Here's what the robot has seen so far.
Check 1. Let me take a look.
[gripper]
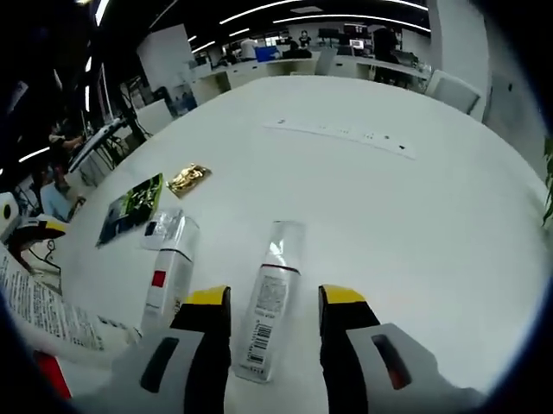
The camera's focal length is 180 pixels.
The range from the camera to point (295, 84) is 587 millimetres.
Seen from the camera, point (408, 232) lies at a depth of 144 millimetres.
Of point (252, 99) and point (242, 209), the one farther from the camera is point (252, 99).
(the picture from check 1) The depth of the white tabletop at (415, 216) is 153 millimetres.
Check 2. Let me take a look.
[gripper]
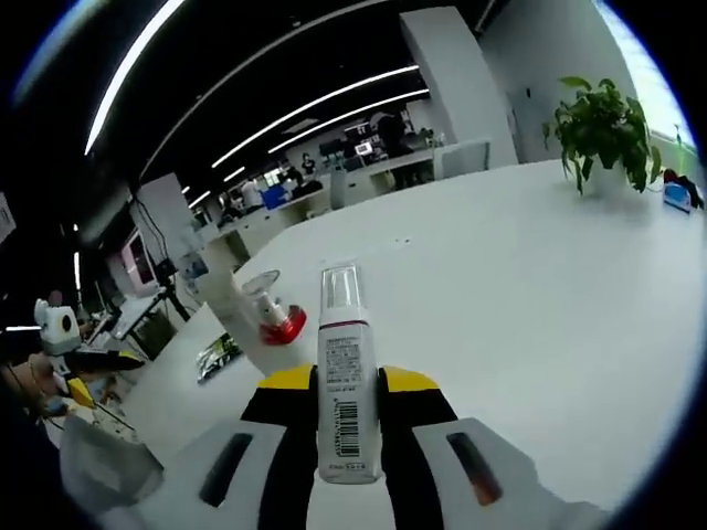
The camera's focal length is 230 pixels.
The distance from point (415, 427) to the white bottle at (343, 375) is 46 millimetres.
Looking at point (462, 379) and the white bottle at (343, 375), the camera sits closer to the white bottle at (343, 375).
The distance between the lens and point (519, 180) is 634 millimetres.
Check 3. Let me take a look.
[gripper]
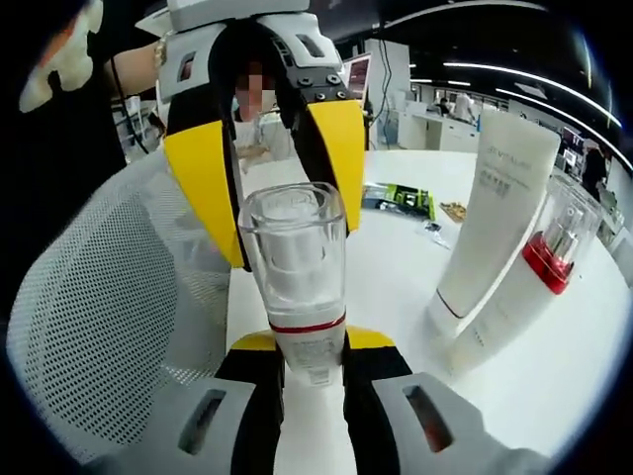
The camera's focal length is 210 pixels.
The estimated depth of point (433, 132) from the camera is 2820 millimetres.
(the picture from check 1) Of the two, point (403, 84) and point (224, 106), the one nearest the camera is point (224, 106).
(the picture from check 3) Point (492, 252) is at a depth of 99 millimetres.
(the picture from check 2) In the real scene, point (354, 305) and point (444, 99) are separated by 2797 millimetres, point to point.
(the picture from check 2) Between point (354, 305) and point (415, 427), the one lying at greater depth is point (354, 305).
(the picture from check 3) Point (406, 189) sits 392 millimetres from the camera.
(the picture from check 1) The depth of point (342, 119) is 316 millimetres.
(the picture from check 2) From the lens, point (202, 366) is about 384 millimetres away.
